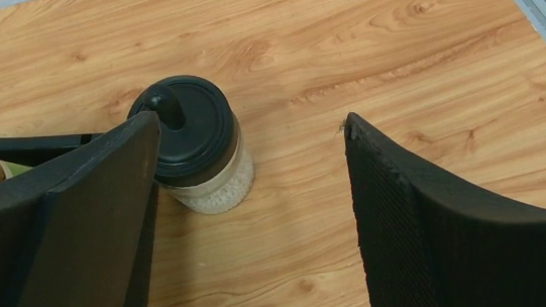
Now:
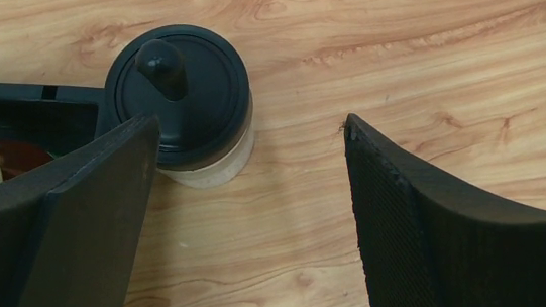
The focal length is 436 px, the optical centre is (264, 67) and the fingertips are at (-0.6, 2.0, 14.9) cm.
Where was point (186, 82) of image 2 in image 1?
[182, 114]
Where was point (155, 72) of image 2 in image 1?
[157, 105]
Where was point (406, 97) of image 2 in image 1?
[380, 121]
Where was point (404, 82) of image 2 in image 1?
[377, 109]
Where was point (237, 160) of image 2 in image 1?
[236, 180]
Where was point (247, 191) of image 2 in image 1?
[252, 214]
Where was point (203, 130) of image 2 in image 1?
[200, 151]
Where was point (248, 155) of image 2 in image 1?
[249, 182]
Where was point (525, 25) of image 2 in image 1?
[478, 50]
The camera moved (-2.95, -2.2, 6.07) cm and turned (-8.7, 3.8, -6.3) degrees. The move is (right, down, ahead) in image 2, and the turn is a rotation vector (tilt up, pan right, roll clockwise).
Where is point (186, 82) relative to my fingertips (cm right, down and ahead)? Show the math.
In image 1: (182, 114)
Lens distortion: small
With the camera's turn undone = (182, 114) rotated by (8.7, -3.8, 6.3) degrees = (151, 37)
Disparity in y = 37 - 82 = -45 px
Pixels from centre = 37 - 67 = -30 px
Depth = (focal length * move down - pixels from centre * move ahead) / disparity = (436 * (-2.2) - (-30) * 6.07) / (-45) = (-959.2 - (-182.1)) / (-45) = -777.1 / (-45) = 17.3 cm
Right of the camera = (x - centre x) * depth / focal length = (186 - 264) * 17.3 / 436 = -3.1 cm
Down from the camera = (y - centre y) * depth / focal length = (82 - 67) * 17.3 / 436 = 0.6 cm
Offset = (right, down, depth) - fingertips = (-3.1, 0.6, 17.3) - (-0.6, 2.0, 14.9) = (-2.5, -1.4, 2.4) cm
Between the fingers? no
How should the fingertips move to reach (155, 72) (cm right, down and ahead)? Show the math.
In image 1: (157, 105)
Lens distortion: small
With the camera's turn undone = (157, 105) rotated by (8.7, -3.8, 6.3) degrees = (126, 25)
Disparity in y = 25 - 72 = -47 px
Pixels from centre = 25 - 67 = -42 px
Depth = (focal length * move down - pixels from centre * move ahead) / disparity = (436 * (-2.2) - (-42) * 6.07) / (-47) = (-959.2 - (-254.94)) / (-47) = -704.26 / (-47) = 15.0 cm
Right of the camera = (x - centre x) * depth / focal length = (155 - 264) * 15.0 / 436 = -3.8 cm
Down from the camera = (y - centre y) * depth / focal length = (72 - 67) * 15.0 / 436 = 0.2 cm
Offset = (right, down, depth) - fingertips = (-3.8, 0.2, 15.0) - (-0.6, 2.0, 14.9) = (-3.2, -1.8, 0.1) cm
Between the fingers? maybe
